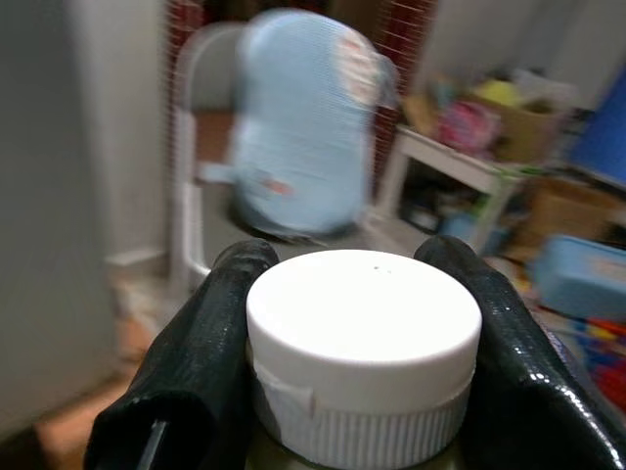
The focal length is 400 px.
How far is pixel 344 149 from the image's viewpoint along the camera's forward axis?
2.715 feet

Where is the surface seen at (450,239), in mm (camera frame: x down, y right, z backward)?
(2, 34, -97)

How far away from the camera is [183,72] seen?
2.750ft

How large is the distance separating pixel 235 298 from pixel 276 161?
72.2 cm

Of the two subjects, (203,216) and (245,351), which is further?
(203,216)

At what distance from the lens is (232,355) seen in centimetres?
5.8

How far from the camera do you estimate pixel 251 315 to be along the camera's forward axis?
6.1cm

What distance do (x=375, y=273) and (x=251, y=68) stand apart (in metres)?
0.79

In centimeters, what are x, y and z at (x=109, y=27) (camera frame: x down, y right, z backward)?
(-42.4, -42.8, -82.0)

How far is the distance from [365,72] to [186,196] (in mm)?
461

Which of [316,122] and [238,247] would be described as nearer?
[238,247]

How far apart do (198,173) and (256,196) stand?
265 mm

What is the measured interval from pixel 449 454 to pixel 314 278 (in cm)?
3.6

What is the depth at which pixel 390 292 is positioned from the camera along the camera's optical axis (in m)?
0.07

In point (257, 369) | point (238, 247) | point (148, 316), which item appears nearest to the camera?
point (257, 369)

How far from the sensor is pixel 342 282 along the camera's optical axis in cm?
6.9

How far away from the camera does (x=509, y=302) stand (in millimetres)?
67

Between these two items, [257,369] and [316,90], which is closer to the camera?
[257,369]

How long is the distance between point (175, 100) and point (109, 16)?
21.0cm

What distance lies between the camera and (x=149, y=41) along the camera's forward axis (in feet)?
2.88

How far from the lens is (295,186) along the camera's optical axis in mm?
778

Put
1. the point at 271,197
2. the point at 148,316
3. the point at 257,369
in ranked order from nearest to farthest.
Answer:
the point at 257,369 < the point at 271,197 < the point at 148,316

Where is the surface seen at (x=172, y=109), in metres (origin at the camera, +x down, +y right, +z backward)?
(-0.301, -0.351, -0.979)
